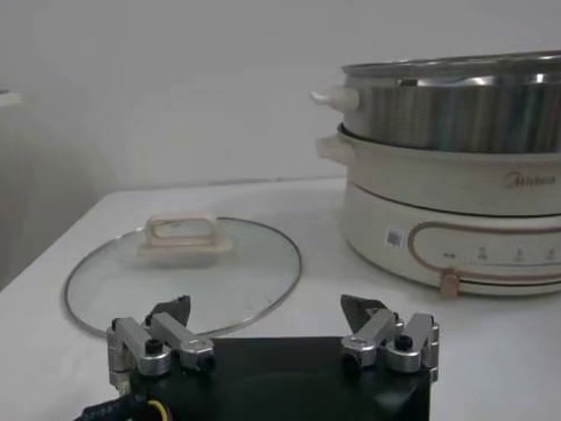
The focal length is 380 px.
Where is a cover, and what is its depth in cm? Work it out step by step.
Position in the image: (182, 273)
Edge pixels: (69, 276), (299, 276)
Apparent size = 299 − 69 = 230 px
True size ≈ 28.1 cm
Depth = focal length × true size ÷ apparent size = 380 × 28.1 ÷ 230 = 46.4 cm
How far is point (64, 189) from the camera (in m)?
0.805
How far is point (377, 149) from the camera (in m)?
0.376
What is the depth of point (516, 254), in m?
0.330
